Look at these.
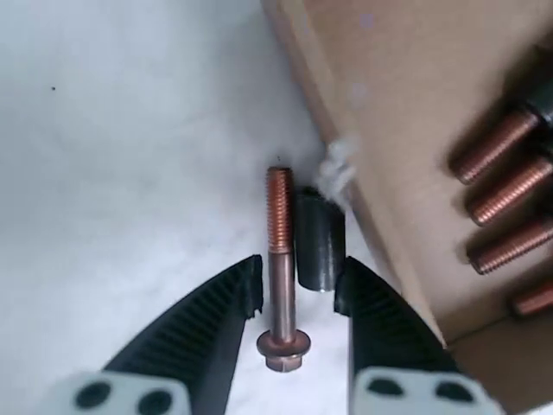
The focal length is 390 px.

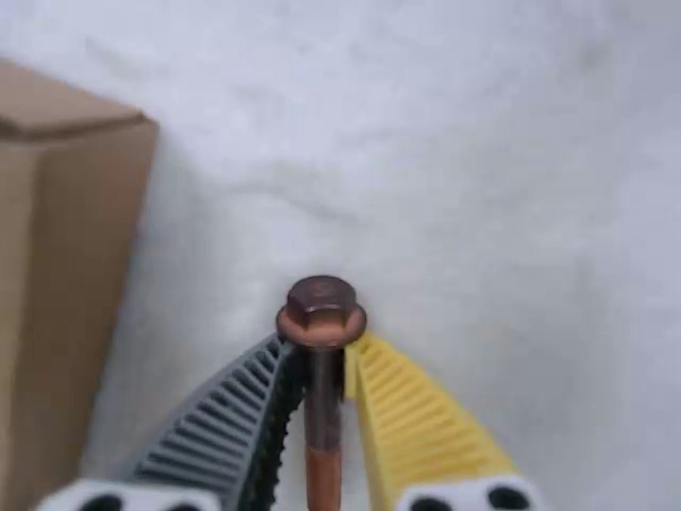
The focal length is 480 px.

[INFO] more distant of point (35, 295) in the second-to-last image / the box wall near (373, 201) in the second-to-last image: point (35, 295) in the second-to-last image
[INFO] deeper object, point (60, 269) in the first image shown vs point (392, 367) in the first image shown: point (60, 269) in the first image shown
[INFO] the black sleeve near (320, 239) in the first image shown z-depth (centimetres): 13
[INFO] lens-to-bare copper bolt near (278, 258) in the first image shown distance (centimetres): 13
